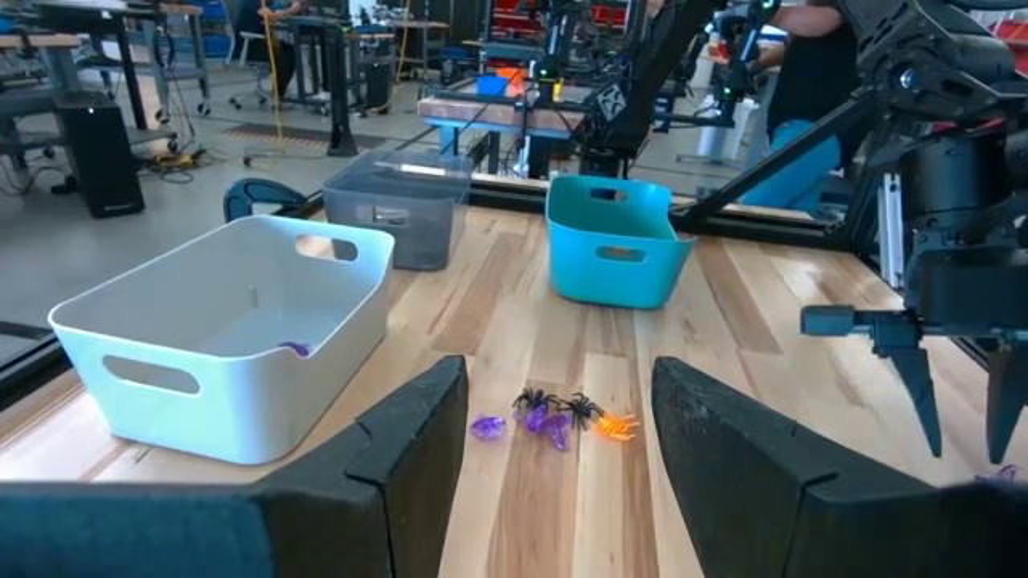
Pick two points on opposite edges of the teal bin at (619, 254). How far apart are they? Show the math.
Physical size ~ 12.7 cm
Edges: (550, 234), (689, 251)
Apparent size = sqrt((689 - 550)**2 + (251 - 234)**2) = 140 px
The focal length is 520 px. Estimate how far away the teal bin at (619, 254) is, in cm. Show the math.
Depth = focal length * physical size / apparent size = 520 * 12.7 / 140 = 47.2 cm
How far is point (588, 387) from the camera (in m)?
0.396
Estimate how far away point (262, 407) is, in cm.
28.3
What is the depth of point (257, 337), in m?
0.420
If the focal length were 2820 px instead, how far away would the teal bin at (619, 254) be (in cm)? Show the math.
Depth = focal length * physical size / apparent size = 2820 * 12.7 / 140 = 255.8 cm
